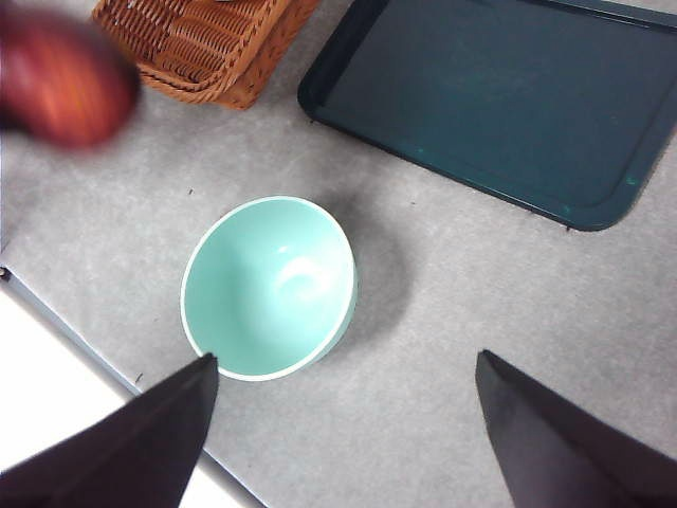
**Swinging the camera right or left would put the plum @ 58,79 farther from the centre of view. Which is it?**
right

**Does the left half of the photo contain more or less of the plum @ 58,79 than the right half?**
more

